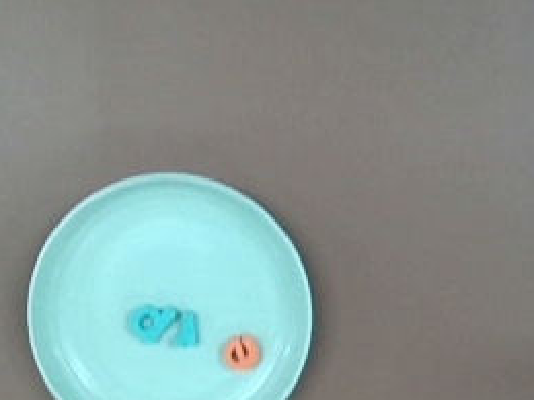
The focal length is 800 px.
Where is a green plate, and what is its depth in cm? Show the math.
Location: (99, 368)
Opposite edges: (27, 314), (313, 314)
Apparent size = 313 - 27 = 286 px
Physical size ≈ 20.0 cm
Depth = focal length × physical size / apparent size = 800 × 20.0 / 286 = 55.9 cm
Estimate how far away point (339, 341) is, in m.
0.579
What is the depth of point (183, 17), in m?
0.550
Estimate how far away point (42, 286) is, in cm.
55.6
